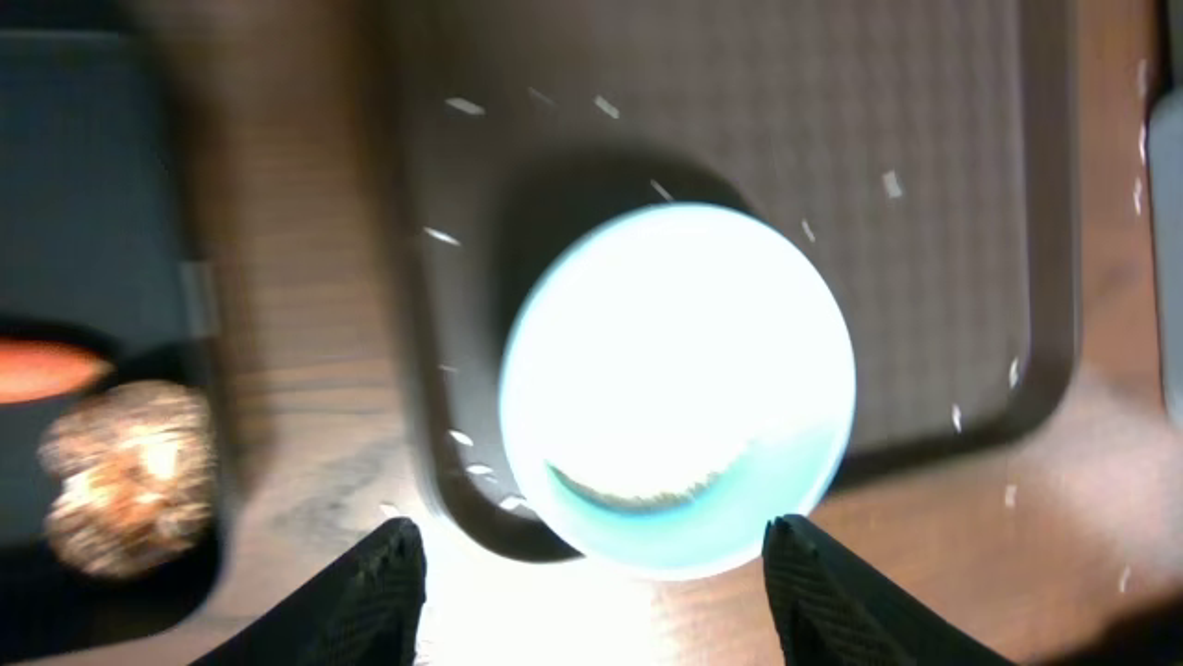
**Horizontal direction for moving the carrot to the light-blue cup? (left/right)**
right

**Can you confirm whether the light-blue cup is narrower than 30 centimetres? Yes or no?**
yes

